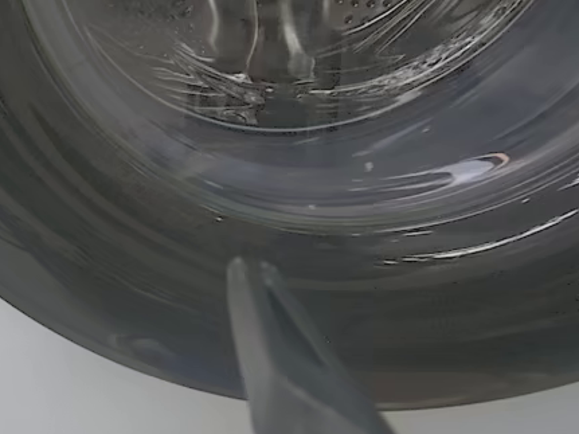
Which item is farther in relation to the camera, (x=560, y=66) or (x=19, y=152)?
(x=560, y=66)

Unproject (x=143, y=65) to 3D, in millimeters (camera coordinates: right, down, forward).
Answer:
(-78, -82, 351)

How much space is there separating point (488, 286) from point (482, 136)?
80mm

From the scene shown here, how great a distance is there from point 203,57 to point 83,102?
74 millimetres

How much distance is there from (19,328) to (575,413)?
1.214 ft

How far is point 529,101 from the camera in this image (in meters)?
0.379

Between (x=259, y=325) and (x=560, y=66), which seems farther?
(x=560, y=66)

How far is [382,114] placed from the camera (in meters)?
0.397

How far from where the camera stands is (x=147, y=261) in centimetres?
33.3

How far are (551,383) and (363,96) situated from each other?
0.593ft

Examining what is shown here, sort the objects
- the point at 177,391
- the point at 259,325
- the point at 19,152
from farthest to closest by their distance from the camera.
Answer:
the point at 177,391
the point at 19,152
the point at 259,325

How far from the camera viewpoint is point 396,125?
1.300 ft

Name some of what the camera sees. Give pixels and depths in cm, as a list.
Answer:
- door [8, 176]: 29.4 cm

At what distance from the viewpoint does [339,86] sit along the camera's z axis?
1.280 ft

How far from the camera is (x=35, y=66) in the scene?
299 millimetres

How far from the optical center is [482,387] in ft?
1.241

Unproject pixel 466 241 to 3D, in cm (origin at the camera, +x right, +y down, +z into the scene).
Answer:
(8.5, 1.3, 36.4)

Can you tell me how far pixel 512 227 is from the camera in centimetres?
36.3
